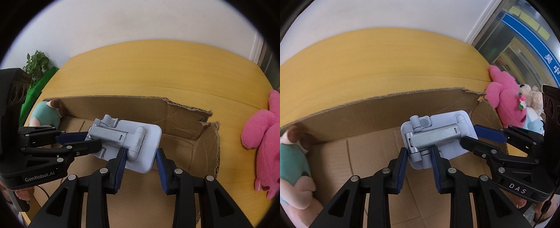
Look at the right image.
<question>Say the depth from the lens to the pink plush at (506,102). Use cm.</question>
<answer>25.5 centimetres</answer>
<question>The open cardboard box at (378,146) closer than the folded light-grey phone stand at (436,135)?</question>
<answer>No</answer>
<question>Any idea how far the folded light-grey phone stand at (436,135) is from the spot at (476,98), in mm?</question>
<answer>133 millimetres</answer>
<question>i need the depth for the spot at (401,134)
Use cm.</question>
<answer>18.6 centimetres</answer>
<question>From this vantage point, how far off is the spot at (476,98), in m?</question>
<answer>0.197 metres</answer>
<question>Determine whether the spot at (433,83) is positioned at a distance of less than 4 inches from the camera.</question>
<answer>No</answer>
